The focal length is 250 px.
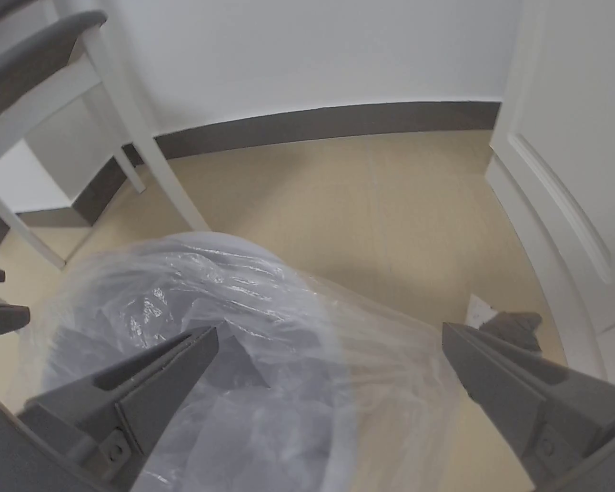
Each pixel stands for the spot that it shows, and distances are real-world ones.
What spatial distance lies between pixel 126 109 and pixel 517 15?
80.9 centimetres

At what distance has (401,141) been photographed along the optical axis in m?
0.590

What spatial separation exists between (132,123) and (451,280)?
0.536 meters

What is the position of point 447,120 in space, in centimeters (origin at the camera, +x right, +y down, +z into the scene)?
(38.6, -33.7, 55.9)

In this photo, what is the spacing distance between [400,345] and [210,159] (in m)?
0.678

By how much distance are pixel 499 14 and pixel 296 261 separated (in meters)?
0.719

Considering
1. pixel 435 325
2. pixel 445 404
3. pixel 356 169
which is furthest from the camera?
pixel 356 169

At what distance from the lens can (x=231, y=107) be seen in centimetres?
59.1

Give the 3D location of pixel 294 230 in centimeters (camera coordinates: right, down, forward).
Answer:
(-2.6, -2.9, 48.2)

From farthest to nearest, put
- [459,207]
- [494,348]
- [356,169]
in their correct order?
1. [356,169]
2. [459,207]
3. [494,348]

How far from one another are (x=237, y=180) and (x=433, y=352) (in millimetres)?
559

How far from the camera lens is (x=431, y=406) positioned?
0.899 feet

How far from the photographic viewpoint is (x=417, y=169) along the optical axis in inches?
20.51

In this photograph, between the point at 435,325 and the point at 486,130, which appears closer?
the point at 435,325

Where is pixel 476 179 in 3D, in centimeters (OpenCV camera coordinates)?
(38.4, -14.0, 47.2)

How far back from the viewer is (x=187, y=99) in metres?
0.570

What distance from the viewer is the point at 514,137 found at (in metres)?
0.319

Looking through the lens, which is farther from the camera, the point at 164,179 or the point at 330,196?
the point at 330,196

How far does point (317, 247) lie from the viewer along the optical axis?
1.484ft

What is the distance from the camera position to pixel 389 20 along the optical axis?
377 millimetres

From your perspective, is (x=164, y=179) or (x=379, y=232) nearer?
(x=164, y=179)

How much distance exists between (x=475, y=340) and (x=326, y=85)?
62.1 centimetres

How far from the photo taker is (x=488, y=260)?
1.206 feet
